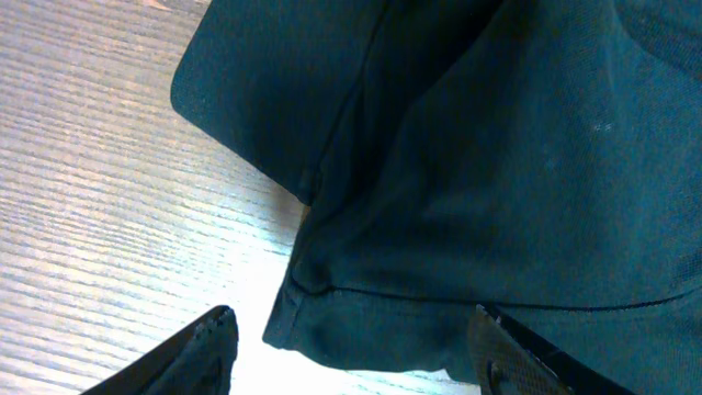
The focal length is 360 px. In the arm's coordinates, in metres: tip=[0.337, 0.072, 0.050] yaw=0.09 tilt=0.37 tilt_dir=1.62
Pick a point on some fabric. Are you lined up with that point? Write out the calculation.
Fabric: at (476, 126)
Where the gripper would land: (349, 269)
Gap right in the image ≈ 0.049 m
Gap up in the image ≈ 0.058 m
Image right, in the arm's axes = (cos(yaw), sin(yaw)) = (cos(0.09), sin(0.09)) = (0.996, 0.090)
Image up, in the arm's axes = (-sin(yaw), cos(yaw)) = (-0.090, 0.996)
Move = gap right * image right + gap up * image up = 0.049 * (0.996, 0.090) + 0.058 * (-0.090, 0.996) = (0.044, 0.062) m
Goal = tip + move = (0.337, 0.072) + (0.044, 0.062) = (0.381, 0.134) m
Distance to move = sqrt(0.044^2 + 0.062^2) = 0.076 m
Lined up (within 0.02 m)? 0.076 >= 0.02, so no
